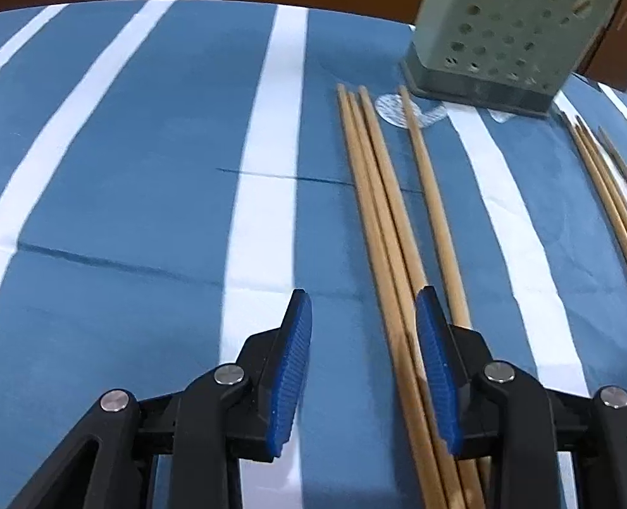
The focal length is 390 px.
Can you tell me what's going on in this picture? A black gripper with blue finger pads hovers over a blue and white striped cloth where thin wooden sticks lie near a grey-green container with holes.
Tell me the distance from the viewpoint to the green perforated utensil holder near 515,37. 21.1 centimetres
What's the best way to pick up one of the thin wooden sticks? Grip a single stick gently around its middle and lift it clear of its neighbours.
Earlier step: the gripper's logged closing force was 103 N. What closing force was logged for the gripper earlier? 103 N
What's the z-distance of the point at 388,483 from the camera? 12.0 centimetres
